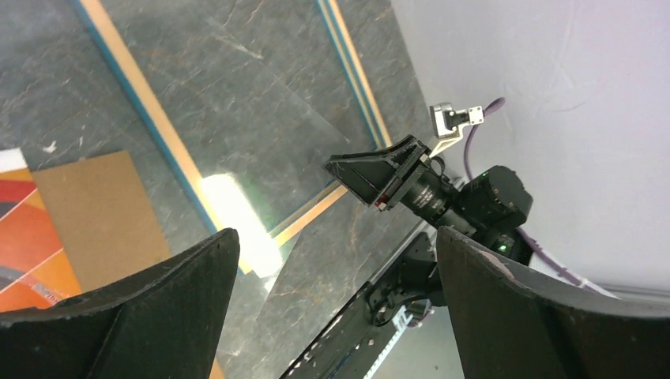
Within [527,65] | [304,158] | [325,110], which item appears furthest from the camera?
[527,65]

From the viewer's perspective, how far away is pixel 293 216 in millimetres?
461

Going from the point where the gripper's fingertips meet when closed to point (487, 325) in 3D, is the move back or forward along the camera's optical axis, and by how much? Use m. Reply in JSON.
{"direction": "back", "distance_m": 0.052}

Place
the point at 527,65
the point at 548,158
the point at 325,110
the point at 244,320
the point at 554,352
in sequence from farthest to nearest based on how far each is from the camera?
the point at 548,158 → the point at 527,65 → the point at 325,110 → the point at 244,320 → the point at 554,352

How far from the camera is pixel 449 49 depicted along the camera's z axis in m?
0.67

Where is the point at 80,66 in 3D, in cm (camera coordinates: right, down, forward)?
(-24.0, -11.5, 31.2)

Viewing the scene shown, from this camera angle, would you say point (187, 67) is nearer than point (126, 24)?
No

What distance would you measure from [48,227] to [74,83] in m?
0.13

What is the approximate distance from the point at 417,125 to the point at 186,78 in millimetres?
449

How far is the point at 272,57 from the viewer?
0.46 metres

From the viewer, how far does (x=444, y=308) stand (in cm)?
71.1

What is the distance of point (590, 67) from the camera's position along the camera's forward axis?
55.1 cm

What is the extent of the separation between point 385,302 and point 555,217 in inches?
16.62

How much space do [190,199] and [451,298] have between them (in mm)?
322

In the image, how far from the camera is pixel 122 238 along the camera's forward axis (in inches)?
12.70

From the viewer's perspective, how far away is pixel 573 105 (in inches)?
23.30

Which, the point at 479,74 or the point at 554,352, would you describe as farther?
the point at 479,74

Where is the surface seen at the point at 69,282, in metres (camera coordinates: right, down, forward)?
(-0.235, 0.080, 0.293)

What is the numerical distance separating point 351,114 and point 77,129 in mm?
367

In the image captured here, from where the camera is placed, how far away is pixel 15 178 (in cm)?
27.4

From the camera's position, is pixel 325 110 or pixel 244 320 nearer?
pixel 244 320

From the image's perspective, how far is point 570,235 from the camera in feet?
2.33

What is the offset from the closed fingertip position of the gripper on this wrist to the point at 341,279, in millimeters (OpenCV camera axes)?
(4, 116, 369)

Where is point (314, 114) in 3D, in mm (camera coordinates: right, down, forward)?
(-39, -111, 502)

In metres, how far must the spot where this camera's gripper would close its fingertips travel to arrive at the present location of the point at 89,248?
0.28

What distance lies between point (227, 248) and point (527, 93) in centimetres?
66.1

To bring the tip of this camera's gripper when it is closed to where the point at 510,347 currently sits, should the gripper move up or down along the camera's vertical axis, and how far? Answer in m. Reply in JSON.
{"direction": "down", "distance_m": 0.020}
